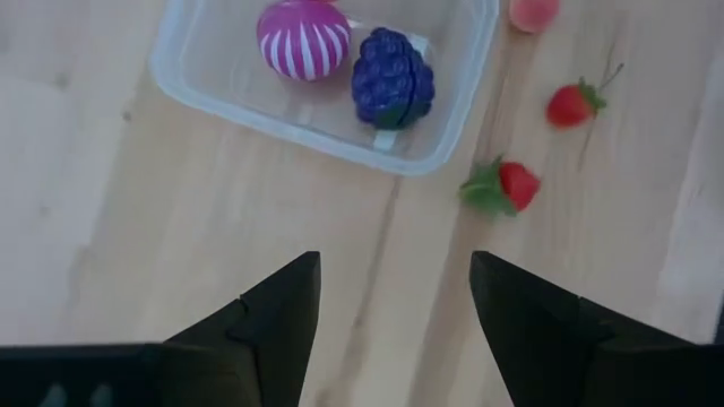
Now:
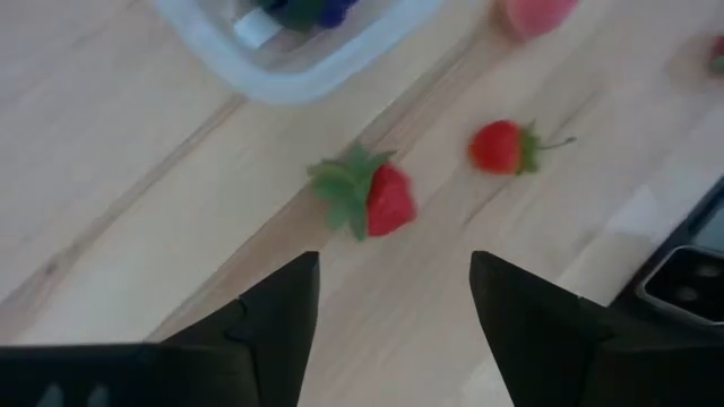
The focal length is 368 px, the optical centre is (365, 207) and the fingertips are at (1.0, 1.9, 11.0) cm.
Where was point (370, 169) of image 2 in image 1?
[494, 172]
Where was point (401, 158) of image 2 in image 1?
[508, 152]
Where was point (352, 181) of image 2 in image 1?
[487, 186]
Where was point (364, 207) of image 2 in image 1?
[505, 196]
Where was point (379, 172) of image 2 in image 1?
[501, 170]
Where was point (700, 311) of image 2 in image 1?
out of view
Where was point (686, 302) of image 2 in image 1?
out of view
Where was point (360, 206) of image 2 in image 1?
[502, 197]
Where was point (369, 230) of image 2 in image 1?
[517, 207]
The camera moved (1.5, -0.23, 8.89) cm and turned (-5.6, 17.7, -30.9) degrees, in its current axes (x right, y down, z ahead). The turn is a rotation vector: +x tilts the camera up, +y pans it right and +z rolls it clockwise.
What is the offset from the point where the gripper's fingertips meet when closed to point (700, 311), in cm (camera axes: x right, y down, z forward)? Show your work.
Same point in image 1: out of view, so can't triangulate
Depth by eye ≈ 19.1 cm
Right of the camera ≈ 17.7 cm
Down from the camera ≈ 5.5 cm
Offset = (right, down, depth) − fingertips = (17.7, 5.5, 19.1) − (1.0, 1.9, 11.0) = (16.7, 3.6, 8.1) cm
Would closing now pinch that exact spot? no
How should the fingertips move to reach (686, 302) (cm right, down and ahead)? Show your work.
Same point in image 1: out of view, so can't triangulate
Depth by eye ≈ 19.8 cm
Right of the camera ≈ 17.5 cm
Down from the camera ≈ 5.2 cm
Offset = (right, down, depth) − fingertips = (17.5, 5.2, 19.8) − (1.0, 1.9, 11.0) = (16.5, 3.3, 8.8) cm
Would closing now pinch that exact spot? no
